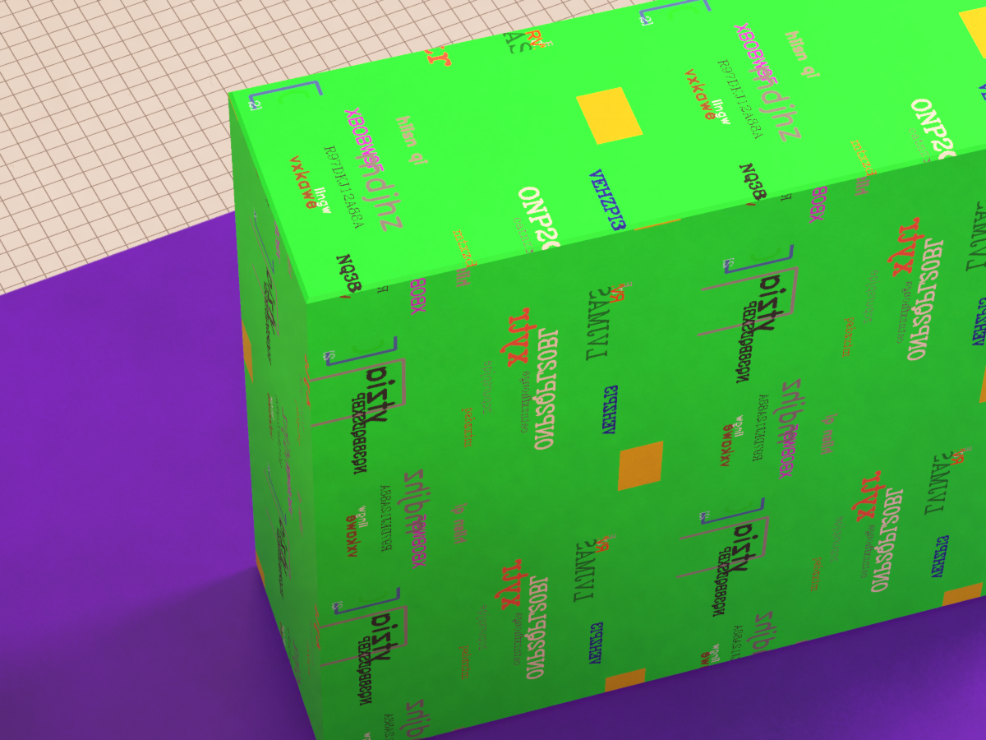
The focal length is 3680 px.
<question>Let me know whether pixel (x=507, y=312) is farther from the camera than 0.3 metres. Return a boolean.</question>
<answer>true</answer>
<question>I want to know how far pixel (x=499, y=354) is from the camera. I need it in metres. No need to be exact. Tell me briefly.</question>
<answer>Somewhere near 0.76 metres.</answer>
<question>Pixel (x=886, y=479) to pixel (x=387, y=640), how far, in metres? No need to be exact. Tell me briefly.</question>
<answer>Around 0.12 metres, point to point.</answer>
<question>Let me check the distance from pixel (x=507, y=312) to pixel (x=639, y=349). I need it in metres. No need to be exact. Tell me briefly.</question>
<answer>The distance is about 0.04 metres.</answer>
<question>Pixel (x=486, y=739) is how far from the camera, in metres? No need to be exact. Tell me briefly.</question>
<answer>Roughly 0.86 metres.</answer>
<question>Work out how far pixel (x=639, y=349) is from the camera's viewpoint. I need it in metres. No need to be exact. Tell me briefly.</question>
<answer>0.78 metres.</answer>
